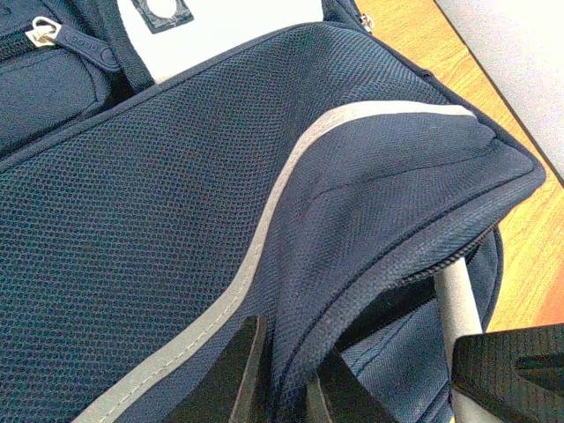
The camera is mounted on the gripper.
Is the camera closer to the spot at pixel (245, 154) than to the spot at pixel (536, 48)? Yes or no?
Answer: yes
Is the separation between the spot at pixel (319, 325) and the camera under 15 cm? Yes or no?
Answer: yes
Tell me how far into the scene the spot at pixel (285, 60) sits, measured from the camera. Tell me briefly.
Answer: Maybe 18.2 cm.
Does the spot at pixel (180, 299) or the spot at pixel (426, 341) sit farther from the camera? Tell me briefly.
Answer: The spot at pixel (426, 341) sits farther back.
Please estimate how far the spot at pixel (180, 299) lies from the spot at pixel (311, 299). Tell me briefly.
Answer: Approximately 8.7 cm.
What is the depth value of the spot at pixel (311, 299)? Tell me briefly.
Answer: I'd say 8.5 cm.
